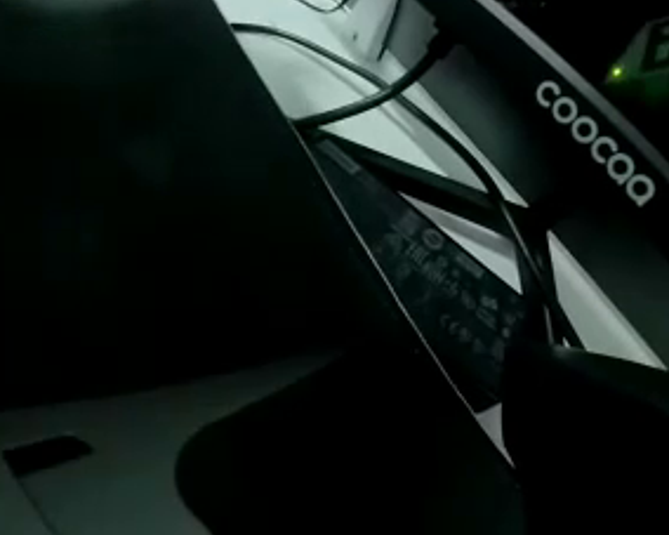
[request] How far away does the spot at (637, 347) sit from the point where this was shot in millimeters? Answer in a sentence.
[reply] The camera is separated from the spot at (637, 347) by 171 mm.
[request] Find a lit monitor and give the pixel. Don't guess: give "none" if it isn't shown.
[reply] none
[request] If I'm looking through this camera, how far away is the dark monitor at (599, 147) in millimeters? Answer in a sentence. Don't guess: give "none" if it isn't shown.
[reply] The depth of the dark monitor at (599, 147) is 70 mm.
